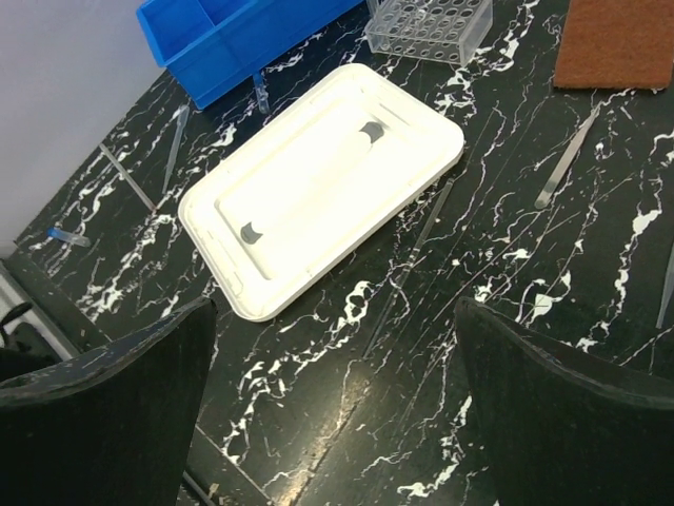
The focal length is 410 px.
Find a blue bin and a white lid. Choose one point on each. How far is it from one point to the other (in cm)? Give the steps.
Blue bin: at (212, 42), depth ≈ 53.9 cm
White lid: at (356, 148), depth ≈ 47.0 cm
Difference in the image plane ≈ 24.5 cm
Depth difference = 53.9 − 47.0 = 6.9 cm
Straight-line distance = √(difference in the image plane² + depth difference²) = √(24.5² + 6.9²) = 25.5 cm
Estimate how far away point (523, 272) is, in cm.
35.3
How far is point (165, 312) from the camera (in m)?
0.463
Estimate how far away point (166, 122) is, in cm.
62.3
